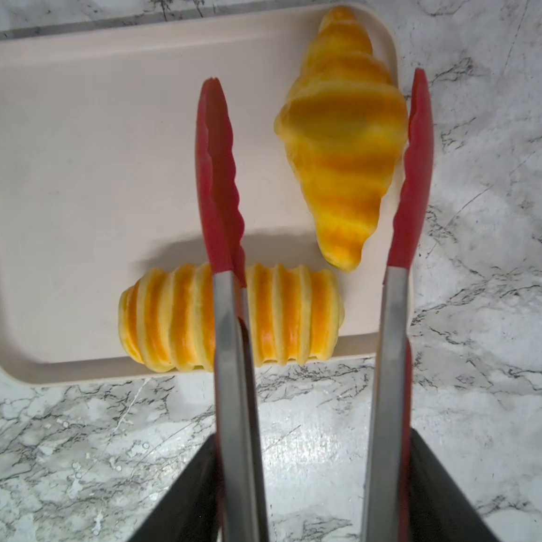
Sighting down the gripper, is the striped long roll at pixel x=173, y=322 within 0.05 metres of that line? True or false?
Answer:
False.
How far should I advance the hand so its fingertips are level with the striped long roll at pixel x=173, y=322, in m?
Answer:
Roughly 0.098 metres.
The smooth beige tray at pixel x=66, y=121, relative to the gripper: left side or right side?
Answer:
That's left.
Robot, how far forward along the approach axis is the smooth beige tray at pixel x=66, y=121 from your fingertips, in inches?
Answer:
Estimated 7.1 inches.
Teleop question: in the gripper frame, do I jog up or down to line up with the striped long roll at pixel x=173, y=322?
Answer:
Shift down.
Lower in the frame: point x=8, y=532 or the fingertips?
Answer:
In the frame, point x=8, y=532 appears lower than the fingertips.
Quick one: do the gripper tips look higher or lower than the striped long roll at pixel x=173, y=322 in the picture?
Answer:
The gripper tips are lower in the picture.
